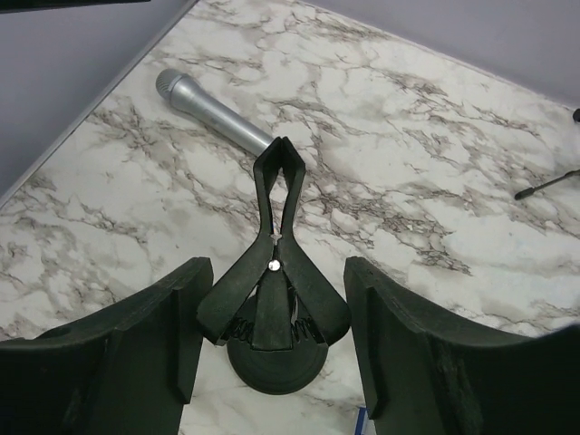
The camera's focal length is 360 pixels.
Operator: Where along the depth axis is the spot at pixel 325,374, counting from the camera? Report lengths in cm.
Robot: About 37.9 cm.
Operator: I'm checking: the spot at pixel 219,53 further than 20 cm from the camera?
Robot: yes
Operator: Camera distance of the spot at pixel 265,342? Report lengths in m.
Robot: The depth is 0.113 m.
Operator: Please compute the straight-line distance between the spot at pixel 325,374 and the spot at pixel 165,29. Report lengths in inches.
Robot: It comes to 22.3 in.
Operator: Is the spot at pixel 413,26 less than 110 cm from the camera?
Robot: yes
